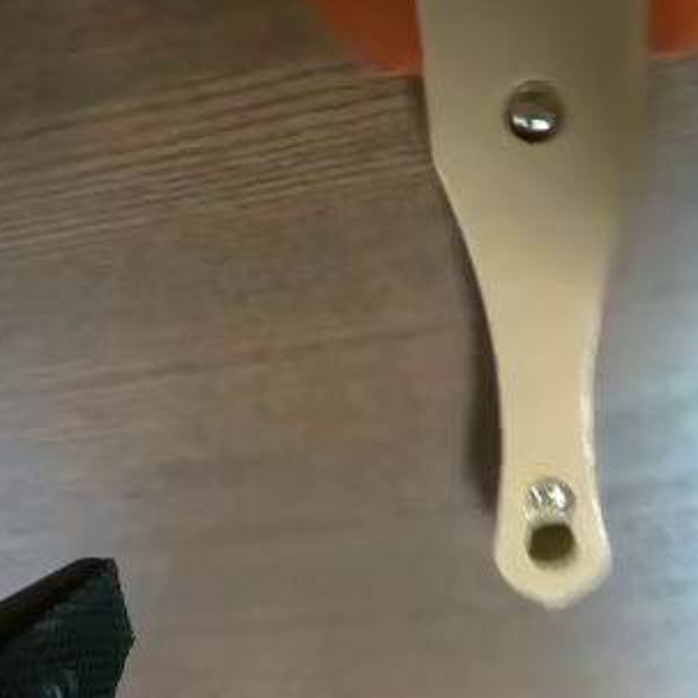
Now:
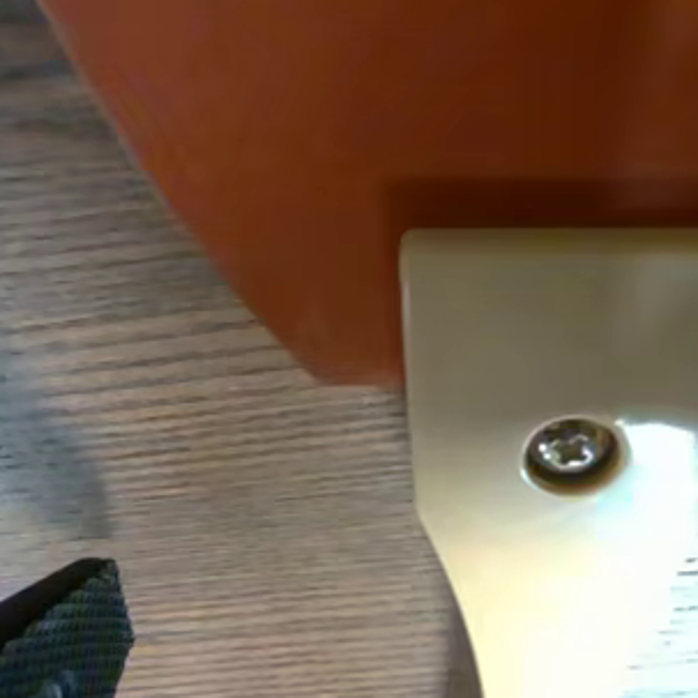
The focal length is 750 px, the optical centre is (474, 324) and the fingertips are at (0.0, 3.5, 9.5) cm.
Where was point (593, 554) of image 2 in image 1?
[555, 191]
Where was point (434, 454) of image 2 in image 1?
[443, 115]
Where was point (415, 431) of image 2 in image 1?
[430, 96]
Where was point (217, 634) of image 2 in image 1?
[304, 349]
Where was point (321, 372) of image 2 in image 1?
[369, 58]
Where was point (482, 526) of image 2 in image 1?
[479, 173]
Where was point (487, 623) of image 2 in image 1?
[492, 254]
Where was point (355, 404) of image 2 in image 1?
[396, 130]
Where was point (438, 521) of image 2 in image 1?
[448, 168]
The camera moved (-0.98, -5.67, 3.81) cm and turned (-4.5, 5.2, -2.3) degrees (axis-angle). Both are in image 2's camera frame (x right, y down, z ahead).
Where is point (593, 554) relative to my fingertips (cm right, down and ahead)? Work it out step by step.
In image 1: (555, 191)
Lens distortion: small
Corrected for the turn = (555, 191) rotated by (4.5, -5.2, 2.3) degrees = (494, 132)
Shift in y = 132 − 554 = -422 px
Pixels from centre = 132 − 324 = -192 px
Depth = (focal length × move down − pixels from centre × move ahead) / shift = (750 × (-5.67) − (-192) × 3.81) / (-422) = (-4252.5 − (-731.52)) / (-422) = -3520.98 / (-422) = 8.3 cm
Right of the camera = (x − centre x) × depth / focal length = (593 − 474) × 8.3 / 750 = 1.3 cm
Down from the camera = (y − centre y) × depth / focal length = (554 − 324) × 8.3 / 750 = 2.5 cm
From the fingertips = (right, down, depth) − fingertips = (1.3, 2.5, 8.3) − (0.0, 3.5, 9.5) = (1.3, -1.0, -1.2) cm
Between the fingers? maybe
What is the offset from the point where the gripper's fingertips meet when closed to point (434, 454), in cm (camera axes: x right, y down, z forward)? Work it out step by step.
In image 1: (443, 115)
Lens distortion: small
Corrected for the turn = (443, 115) rotated by (4.5, -5.2, 2.3) degrees = (383, 46)
Shift in y = 46 − 454 = -408 px
Pixels from centre = 46 − 324 = -278 px
Depth = (focal length × move down − pixels from centre × move ahead) / shift = (750 × (-5.67) − (-278) × 3.81) / (-408) = (-4252.5 − (-1059.18)) / (-408) = -3193.32 / (-408) = 7.8 cm
Right of the camera = (x − centre x) × depth / focal length = (434 − 474) × 7.8 / 750 = -0.4 cm
Down from the camera = (y − centre y) × depth / focal length = (454 − 324) × 7.8 / 750 = 1.4 cm
From the fingertips = (right, down, depth) − fingertips = (-0.4, 1.4, 7.8) − (0.0, 3.5, 9.5) = (-0.4, -2.1, -1.7) cm
Between the fingers? no
